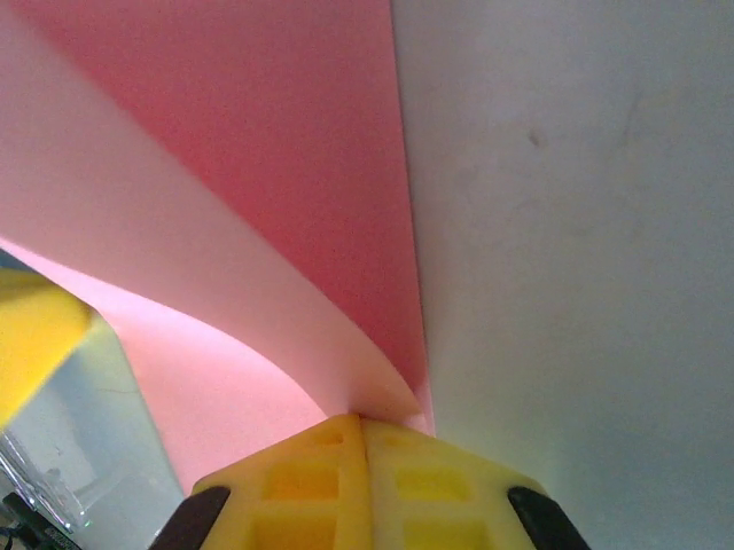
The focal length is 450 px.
From the surface at (254, 356), how far is the surface at (312, 55) (mm)? A rough figure will do. Just the number. -> 69
From the surface at (203, 118), how far is the surface at (348, 342) (mm)? A rough figure will do. Just the number. -> 48
From the surface at (323, 367), how far is the surface at (429, 496) (mm)? A rough figure will do. Just the number. -> 32
distance camera the surface at (254, 356)
Measure in mm. A rough figure will do. Just the number. -> 106
Which is the closer of the two, the surface at (312, 55) or the surface at (323, 367)? -> surface at (312, 55)
Find the distance between the surface at (429, 496) and the camera. Measure in mm. A rough figure will do. Just the number. -> 72
Check: the surface at (318, 235) nearer than 40 mm to camera? -> nope
Distance from camera to the surface at (203, 118): does it exceed 42 mm? -> yep
